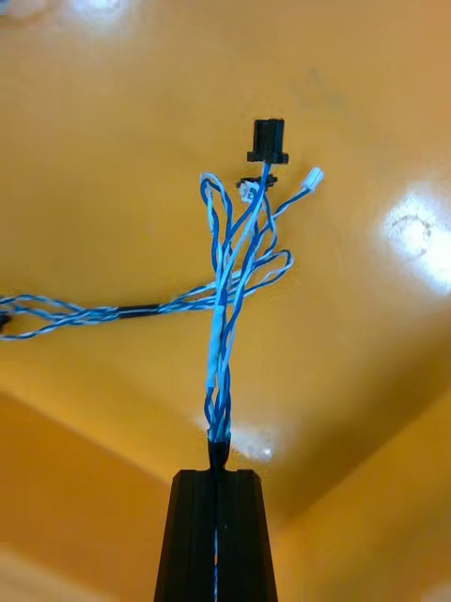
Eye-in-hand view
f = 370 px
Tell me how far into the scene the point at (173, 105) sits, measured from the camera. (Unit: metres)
About 0.142 m.
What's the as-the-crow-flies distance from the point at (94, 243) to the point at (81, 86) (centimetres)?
About 6.1 cm.
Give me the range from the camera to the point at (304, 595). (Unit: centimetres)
About 19.0 cm.
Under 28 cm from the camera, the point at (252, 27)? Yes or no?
Yes.
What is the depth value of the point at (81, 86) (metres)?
About 0.140 m.
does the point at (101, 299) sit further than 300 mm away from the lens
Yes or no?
No.
